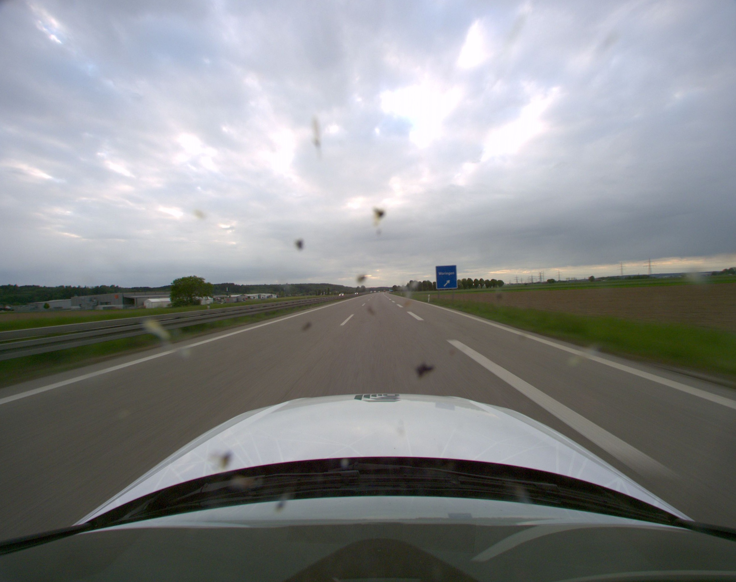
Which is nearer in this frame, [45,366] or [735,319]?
[45,366]

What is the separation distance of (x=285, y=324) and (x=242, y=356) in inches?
278

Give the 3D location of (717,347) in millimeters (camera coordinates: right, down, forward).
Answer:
(6531, 1087, 5228)

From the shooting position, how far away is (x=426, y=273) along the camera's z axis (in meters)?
37.3

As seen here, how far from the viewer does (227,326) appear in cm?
1283

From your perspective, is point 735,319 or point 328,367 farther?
point 735,319

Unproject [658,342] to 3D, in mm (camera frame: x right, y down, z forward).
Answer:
(6460, 1173, 6232)

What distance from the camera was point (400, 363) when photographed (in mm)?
5745

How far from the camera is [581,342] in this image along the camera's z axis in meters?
7.68

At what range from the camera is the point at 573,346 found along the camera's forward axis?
23.9ft

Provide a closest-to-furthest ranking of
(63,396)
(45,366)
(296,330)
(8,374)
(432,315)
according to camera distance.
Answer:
(63,396) → (8,374) → (45,366) → (296,330) → (432,315)

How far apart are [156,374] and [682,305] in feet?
135

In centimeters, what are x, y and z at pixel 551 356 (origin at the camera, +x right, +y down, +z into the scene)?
(398, 148, 615)

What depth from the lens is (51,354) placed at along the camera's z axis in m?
6.53

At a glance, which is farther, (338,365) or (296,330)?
(296,330)

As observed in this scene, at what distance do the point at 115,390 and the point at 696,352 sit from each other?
35.3 feet

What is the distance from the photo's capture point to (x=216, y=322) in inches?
501

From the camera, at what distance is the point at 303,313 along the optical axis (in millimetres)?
21306

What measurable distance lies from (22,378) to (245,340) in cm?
457

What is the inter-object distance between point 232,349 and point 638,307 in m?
35.7

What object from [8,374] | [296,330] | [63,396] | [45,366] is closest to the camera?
[63,396]

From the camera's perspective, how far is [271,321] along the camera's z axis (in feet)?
49.3

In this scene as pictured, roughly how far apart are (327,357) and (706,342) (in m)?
8.81
